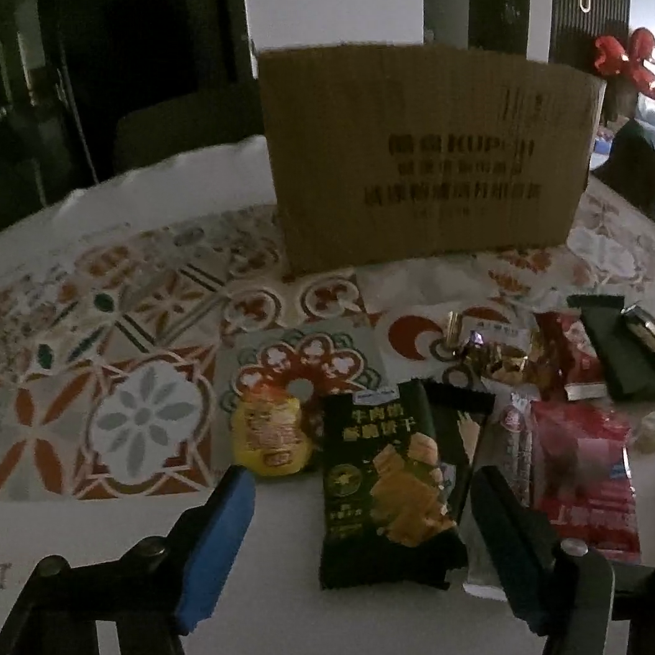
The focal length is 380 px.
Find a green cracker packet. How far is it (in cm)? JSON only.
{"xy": [389, 524], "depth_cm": 13.0}
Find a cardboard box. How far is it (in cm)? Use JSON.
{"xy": [403, 150], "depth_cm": 19.8}
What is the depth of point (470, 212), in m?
0.24
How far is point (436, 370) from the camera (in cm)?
20.0
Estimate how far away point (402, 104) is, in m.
0.17
